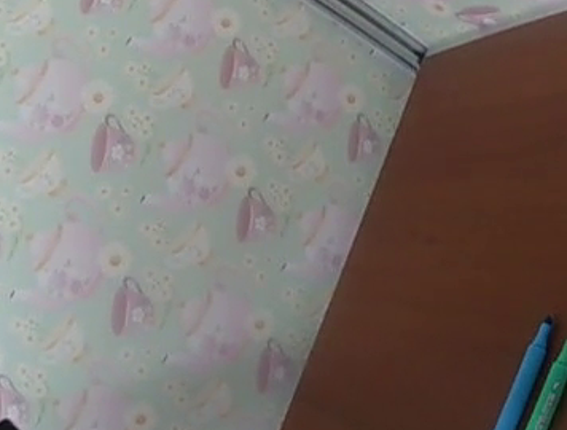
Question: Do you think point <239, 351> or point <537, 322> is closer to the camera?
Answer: point <537, 322>

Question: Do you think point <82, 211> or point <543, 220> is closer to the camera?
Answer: point <543, 220>

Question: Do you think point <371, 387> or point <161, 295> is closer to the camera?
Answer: point <371, 387>

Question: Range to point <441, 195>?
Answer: 692 mm

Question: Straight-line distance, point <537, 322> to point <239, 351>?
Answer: 409 mm

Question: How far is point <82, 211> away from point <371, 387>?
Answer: 372 mm

